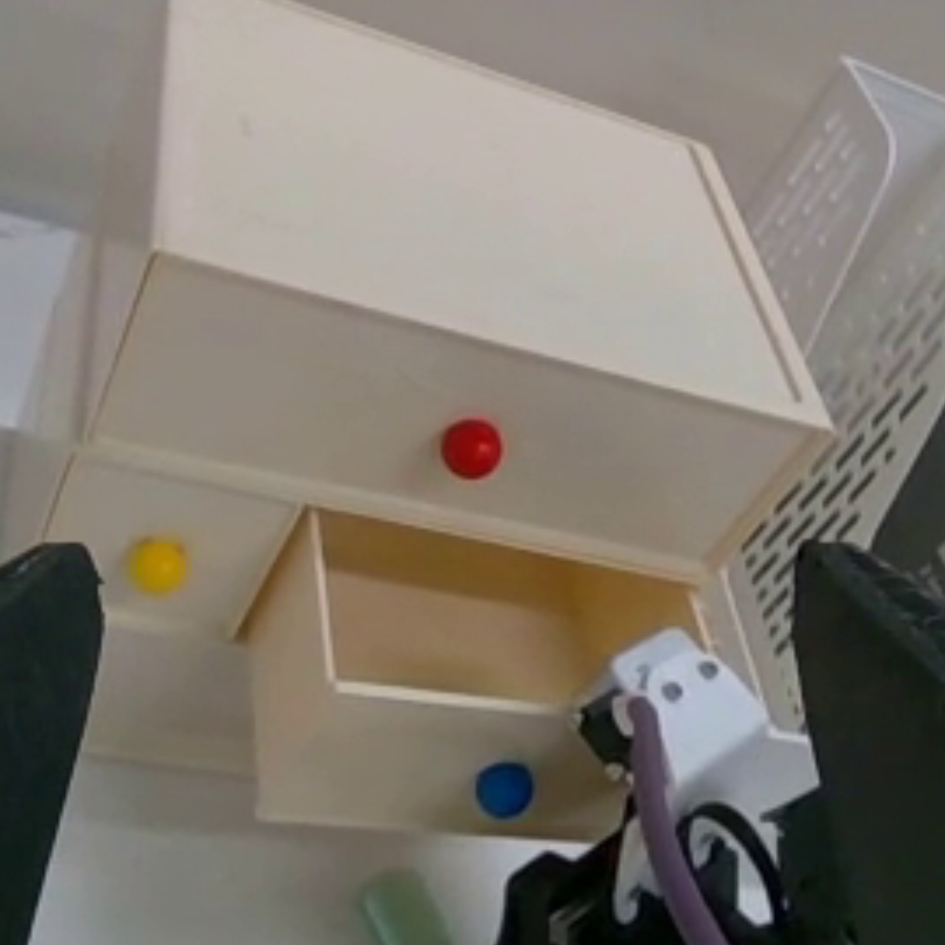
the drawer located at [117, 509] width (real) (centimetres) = 7
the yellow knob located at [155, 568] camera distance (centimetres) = 44
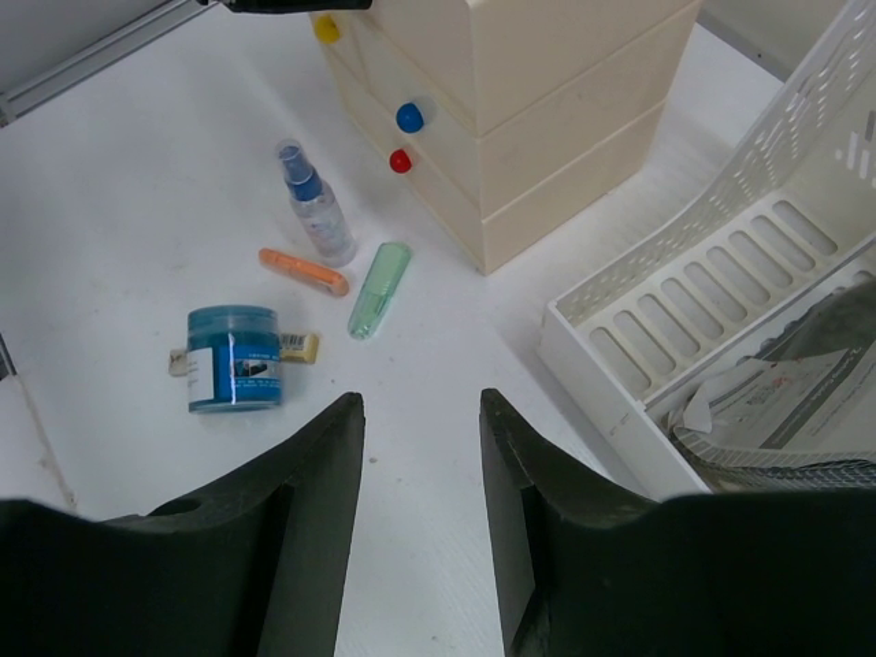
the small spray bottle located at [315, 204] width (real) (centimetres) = 3
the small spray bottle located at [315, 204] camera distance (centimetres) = 38
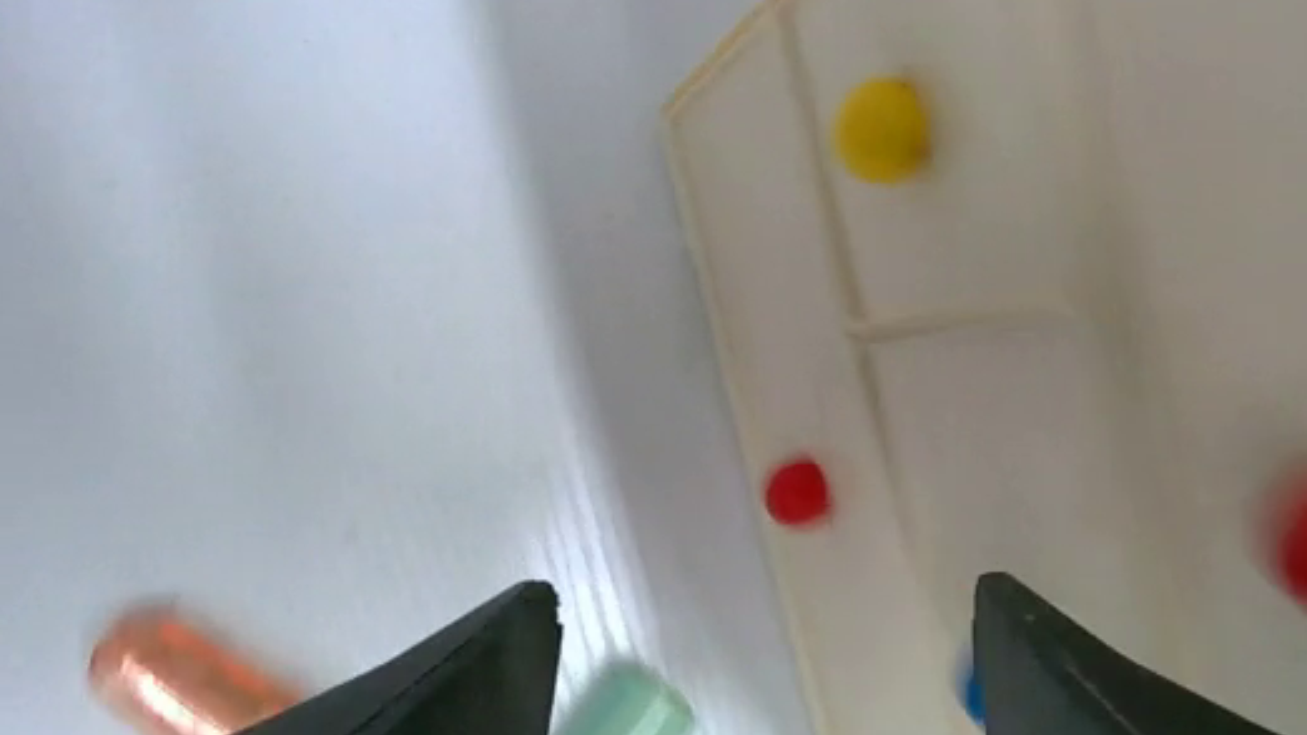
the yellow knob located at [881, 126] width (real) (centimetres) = 2
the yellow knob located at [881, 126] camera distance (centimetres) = 18
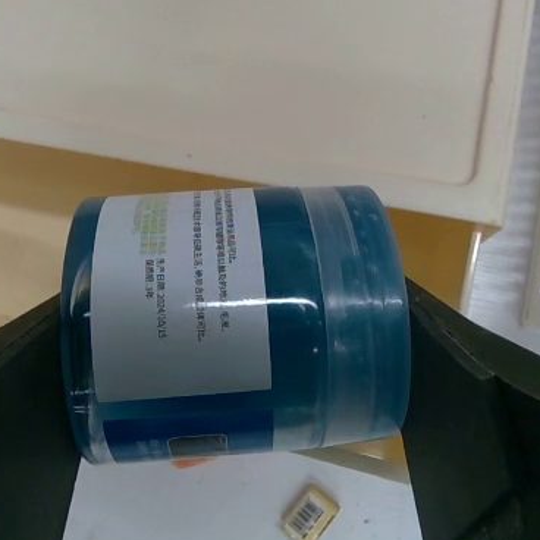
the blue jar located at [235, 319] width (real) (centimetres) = 7
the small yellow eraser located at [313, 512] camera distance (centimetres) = 36
